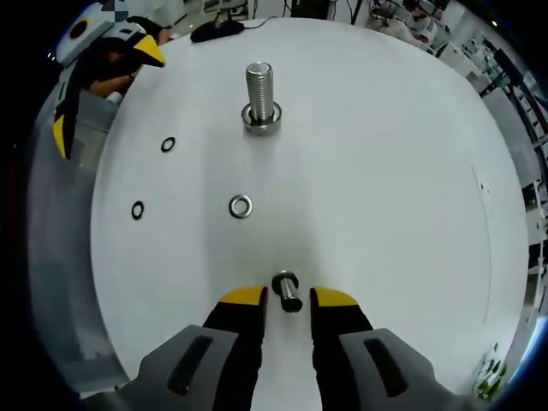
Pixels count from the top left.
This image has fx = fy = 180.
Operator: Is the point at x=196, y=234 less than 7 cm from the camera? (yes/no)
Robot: No.
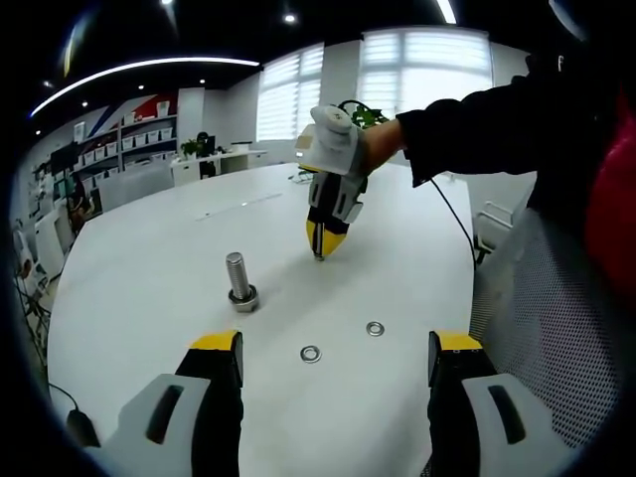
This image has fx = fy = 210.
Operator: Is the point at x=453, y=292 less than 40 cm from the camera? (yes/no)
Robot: Yes.
